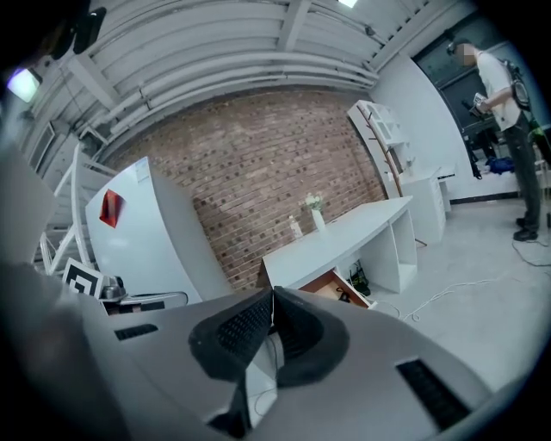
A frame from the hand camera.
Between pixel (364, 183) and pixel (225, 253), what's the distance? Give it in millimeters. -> They're about 1684 millimeters apart.
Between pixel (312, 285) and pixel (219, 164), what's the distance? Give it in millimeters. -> They're about 1142 millimeters apart.
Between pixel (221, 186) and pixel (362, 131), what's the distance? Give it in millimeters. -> They're about 1797 millimeters apart.
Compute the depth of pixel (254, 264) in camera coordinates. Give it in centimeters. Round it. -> 107 centimeters or so.
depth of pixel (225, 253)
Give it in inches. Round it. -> Its depth is about 40 inches.
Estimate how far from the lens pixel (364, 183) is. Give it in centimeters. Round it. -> Depth: 136 centimeters.
